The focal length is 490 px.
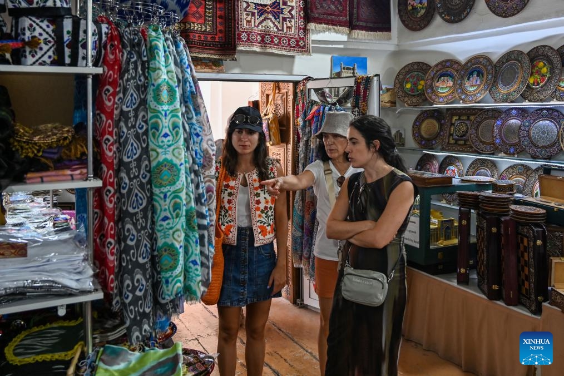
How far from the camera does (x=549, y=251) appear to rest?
8.60 feet

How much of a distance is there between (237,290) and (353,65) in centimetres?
285

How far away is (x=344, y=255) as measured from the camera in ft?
7.27

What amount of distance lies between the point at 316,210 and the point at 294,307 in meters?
1.43

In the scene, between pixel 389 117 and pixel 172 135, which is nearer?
pixel 172 135

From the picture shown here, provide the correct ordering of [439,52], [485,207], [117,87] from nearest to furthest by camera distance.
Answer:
[117,87] → [485,207] → [439,52]

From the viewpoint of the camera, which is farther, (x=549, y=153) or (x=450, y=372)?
(x=549, y=153)

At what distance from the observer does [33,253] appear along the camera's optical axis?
146cm

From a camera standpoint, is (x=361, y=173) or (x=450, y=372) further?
(x=450, y=372)

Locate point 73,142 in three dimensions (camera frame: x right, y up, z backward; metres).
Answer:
(-0.63, 0.14, -1.49)

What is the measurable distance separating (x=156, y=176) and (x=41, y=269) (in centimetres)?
42

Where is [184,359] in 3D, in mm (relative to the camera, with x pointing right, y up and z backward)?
(-321, -563, -1617)

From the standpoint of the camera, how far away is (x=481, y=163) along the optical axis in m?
4.65

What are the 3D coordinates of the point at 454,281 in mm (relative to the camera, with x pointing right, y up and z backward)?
(1092, -591, -3117)

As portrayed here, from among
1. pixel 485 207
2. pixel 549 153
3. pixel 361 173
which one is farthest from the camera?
pixel 549 153

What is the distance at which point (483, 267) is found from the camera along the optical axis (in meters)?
2.88

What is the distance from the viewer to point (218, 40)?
3.70 metres

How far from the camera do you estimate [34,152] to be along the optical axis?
1.43 metres

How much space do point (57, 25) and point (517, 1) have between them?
358cm

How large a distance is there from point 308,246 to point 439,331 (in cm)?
100

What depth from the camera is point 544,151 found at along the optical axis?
13.3 feet

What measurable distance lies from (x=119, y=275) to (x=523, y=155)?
3.79 m

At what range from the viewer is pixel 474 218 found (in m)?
4.50
